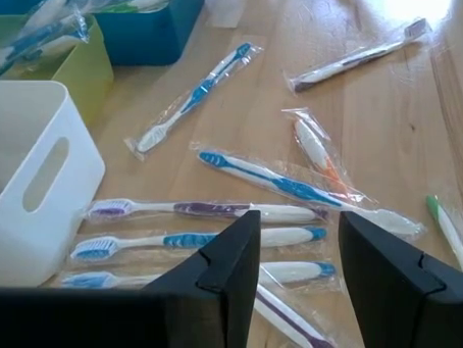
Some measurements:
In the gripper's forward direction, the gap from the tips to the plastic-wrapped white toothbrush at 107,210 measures 13 cm.
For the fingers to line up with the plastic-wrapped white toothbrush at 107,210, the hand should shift 14 cm left.
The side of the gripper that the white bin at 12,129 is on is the left.
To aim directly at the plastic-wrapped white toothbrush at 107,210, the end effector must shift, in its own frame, down.
